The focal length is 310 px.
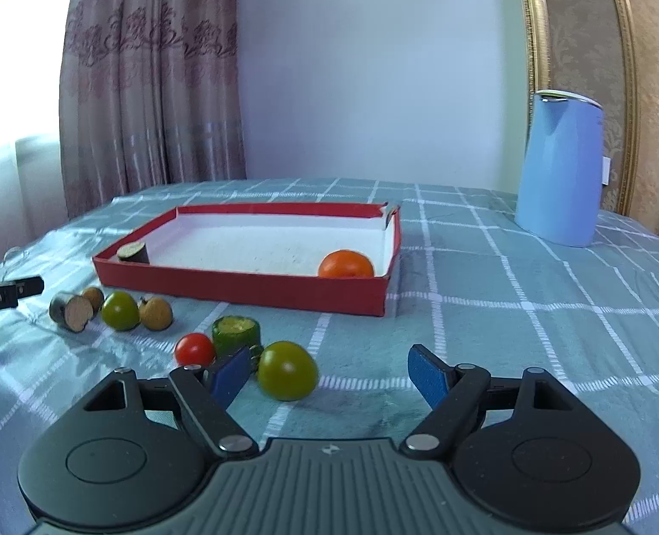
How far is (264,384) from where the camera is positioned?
0.163 meters

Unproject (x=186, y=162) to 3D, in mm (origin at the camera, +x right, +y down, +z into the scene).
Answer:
(-570, -424, 1136)

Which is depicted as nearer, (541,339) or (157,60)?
(541,339)

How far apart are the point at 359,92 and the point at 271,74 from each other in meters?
0.425

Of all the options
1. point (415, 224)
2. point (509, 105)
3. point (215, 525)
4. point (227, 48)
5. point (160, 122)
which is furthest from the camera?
point (227, 48)

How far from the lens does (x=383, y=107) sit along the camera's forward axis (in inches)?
42.37

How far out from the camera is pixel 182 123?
1.066 metres

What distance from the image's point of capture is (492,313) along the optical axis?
0.244m

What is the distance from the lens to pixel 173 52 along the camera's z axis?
900 mm

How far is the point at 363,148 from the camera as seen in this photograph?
3.871 ft

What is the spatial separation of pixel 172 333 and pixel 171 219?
26.5 cm

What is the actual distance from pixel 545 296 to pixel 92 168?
49.57 inches

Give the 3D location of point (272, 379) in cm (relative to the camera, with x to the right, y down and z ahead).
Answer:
(-3.0, 6.0, 16.1)

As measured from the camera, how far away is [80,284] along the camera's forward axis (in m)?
0.301

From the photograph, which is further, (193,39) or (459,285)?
(193,39)

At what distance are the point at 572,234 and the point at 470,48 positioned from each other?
33.70 inches

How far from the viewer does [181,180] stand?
1.131 meters

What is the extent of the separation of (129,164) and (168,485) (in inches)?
46.69

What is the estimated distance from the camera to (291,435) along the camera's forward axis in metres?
0.148

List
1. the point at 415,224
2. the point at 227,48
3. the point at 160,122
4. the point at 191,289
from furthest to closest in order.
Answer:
the point at 227,48 > the point at 160,122 > the point at 415,224 > the point at 191,289

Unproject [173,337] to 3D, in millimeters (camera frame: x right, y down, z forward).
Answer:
(-122, 55, 224)

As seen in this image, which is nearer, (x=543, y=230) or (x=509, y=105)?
(x=543, y=230)

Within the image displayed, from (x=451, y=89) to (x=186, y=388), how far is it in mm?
1177
